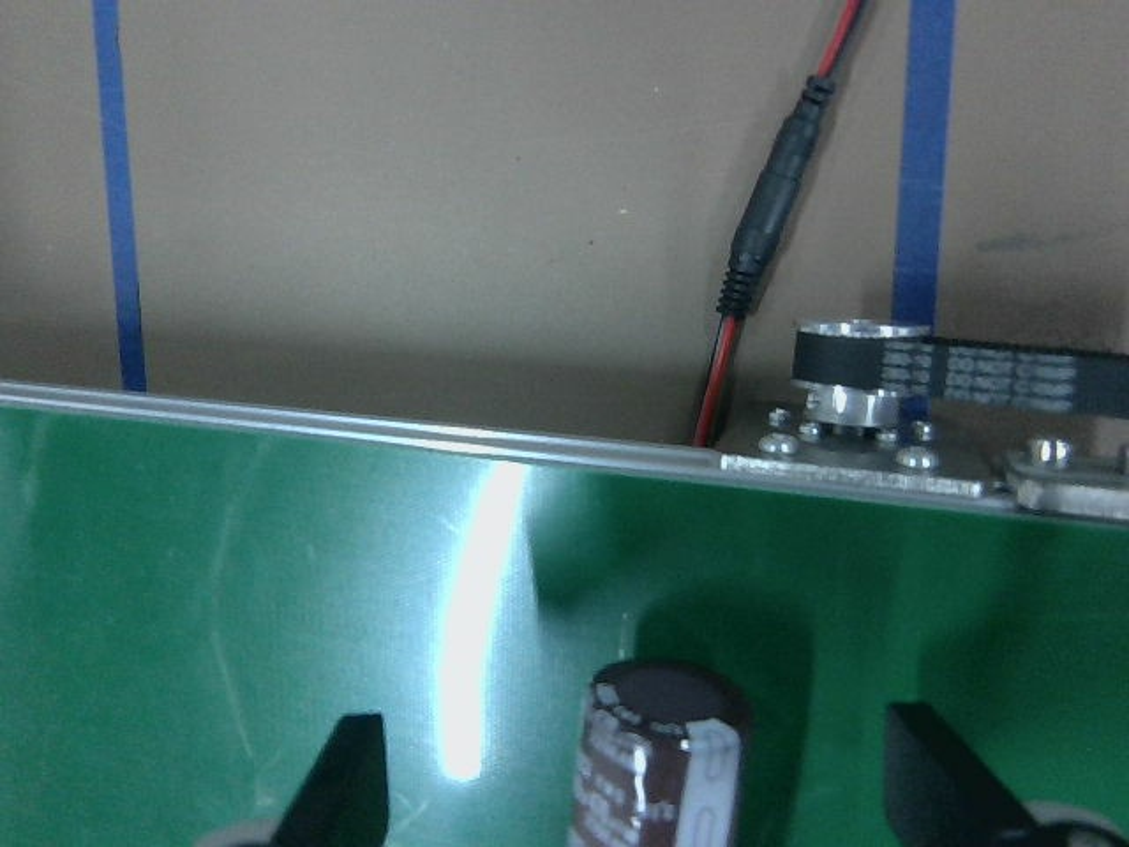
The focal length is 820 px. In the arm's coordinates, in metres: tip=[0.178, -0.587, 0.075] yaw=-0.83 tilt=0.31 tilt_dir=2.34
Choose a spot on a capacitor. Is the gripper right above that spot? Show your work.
Capacitor: pixel (657, 784)
Where the gripper would land: (630, 724)
Offset right in the picture ≈ 0.009 m
Offset up in the picture ≈ -0.002 m
Picture right, in the arm's axes = (cos(yaw), sin(yaw)) = (cos(-0.83), sin(-0.83)) = (0.675, -0.738)
Picture up, in the arm's axes = (-sin(yaw), cos(yaw)) = (0.738, 0.675)
Move = offset right * picture right + offset up * picture up = 0.009 * (0.675, -0.738) + (-0.002) * (0.738, 0.675) = (0.005, -0.008) m
New position = tip + move = (0.178, -0.587) + (0.005, -0.008) = (0.183, -0.595) m
Distance to move = sqrt(0.005^2 + (-0.008)^2) = 0.009 m
Lined up (within 0.02 m)? 0.009 < 0.02, so yes
